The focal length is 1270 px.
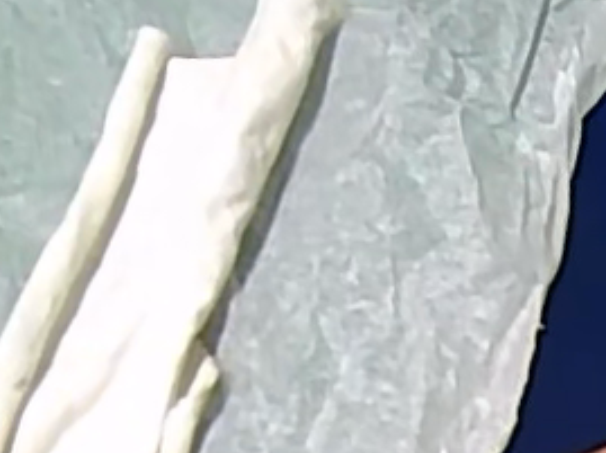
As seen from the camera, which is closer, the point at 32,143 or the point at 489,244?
the point at 489,244

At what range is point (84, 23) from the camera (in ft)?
0.814

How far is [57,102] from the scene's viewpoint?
24.2 centimetres

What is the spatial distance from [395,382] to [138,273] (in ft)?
0.156

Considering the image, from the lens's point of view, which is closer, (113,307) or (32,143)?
(113,307)

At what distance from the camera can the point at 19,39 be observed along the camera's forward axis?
0.821 feet

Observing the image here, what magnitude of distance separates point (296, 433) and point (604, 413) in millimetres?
924

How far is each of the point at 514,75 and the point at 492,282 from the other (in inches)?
1.72

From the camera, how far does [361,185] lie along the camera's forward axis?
0.704 ft

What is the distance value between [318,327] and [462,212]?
3.0 cm

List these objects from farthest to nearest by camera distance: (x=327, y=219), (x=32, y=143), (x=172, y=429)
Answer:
(x=32, y=143)
(x=327, y=219)
(x=172, y=429)

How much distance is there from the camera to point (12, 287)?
0.218m

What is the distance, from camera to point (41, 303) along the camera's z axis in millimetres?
207

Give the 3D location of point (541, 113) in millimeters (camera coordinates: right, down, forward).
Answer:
(43, -20, 226)

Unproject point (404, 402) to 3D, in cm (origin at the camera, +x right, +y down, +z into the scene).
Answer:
(1.5, 2.7, 19.5)

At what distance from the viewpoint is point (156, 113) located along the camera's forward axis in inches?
9.21

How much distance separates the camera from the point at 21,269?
22.1 centimetres

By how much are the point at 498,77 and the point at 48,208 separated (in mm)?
84

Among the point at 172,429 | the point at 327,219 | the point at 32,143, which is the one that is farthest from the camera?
the point at 32,143

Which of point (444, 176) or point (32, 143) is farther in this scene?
point (32, 143)

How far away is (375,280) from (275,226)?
24 millimetres

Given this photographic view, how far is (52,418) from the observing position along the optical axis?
20.1cm

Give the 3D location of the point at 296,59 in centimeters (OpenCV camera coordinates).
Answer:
(-0.1, -3.0, 22.5)
